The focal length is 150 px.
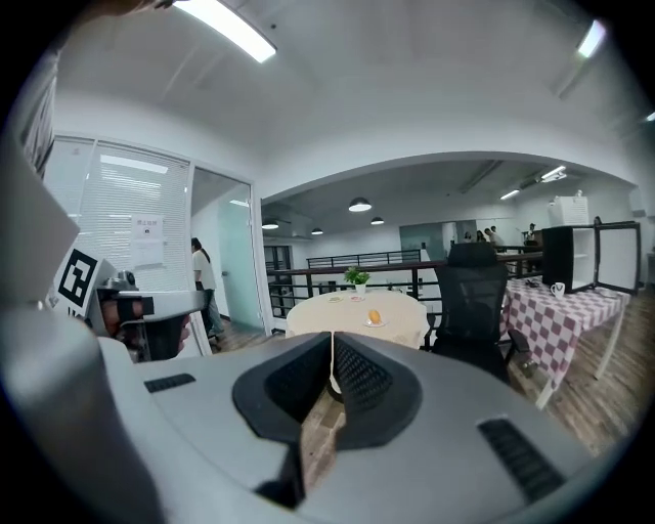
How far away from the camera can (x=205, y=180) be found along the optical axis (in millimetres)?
1552

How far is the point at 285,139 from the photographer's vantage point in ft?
6.850

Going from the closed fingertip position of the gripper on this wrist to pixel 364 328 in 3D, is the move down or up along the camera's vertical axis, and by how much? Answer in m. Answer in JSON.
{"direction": "down", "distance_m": 0.334}

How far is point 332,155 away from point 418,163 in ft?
3.505

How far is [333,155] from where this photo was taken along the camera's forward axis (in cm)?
177.4

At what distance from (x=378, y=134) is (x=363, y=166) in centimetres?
47.4

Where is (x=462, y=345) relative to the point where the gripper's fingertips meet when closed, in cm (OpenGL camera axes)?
(94.3, -56.3, -71.0)

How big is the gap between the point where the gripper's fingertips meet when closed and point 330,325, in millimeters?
849

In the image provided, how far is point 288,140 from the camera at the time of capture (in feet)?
6.777

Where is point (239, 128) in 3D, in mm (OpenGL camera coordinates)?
(-1453, 2094, -1805)

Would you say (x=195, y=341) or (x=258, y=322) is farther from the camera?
(x=258, y=322)

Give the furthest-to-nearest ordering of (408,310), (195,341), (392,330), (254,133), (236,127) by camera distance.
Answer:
(254,133) > (236,127) > (195,341) > (408,310) > (392,330)

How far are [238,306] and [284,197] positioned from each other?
78.34 inches

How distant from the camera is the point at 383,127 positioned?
58.63 inches

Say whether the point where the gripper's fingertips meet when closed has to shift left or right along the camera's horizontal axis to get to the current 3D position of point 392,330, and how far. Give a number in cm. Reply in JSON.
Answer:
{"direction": "right", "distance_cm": 33.4}

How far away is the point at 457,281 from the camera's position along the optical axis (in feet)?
3.003

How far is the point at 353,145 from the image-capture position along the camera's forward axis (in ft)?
5.441

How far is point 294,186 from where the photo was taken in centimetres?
202.7

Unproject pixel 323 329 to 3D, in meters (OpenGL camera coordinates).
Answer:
(-0.041, -0.403, -0.845)

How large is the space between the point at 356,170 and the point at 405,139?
2.255 feet

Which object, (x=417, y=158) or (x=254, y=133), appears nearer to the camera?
(x=417, y=158)

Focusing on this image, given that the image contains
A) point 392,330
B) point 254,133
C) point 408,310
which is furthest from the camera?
point 254,133

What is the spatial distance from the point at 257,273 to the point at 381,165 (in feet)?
7.159

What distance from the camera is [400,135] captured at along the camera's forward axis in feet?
4.643

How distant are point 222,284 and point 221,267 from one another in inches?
12.18

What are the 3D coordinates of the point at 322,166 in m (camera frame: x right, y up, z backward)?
(-0.105, 1.218, -1.836)

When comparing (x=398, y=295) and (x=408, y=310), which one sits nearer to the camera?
(x=408, y=310)
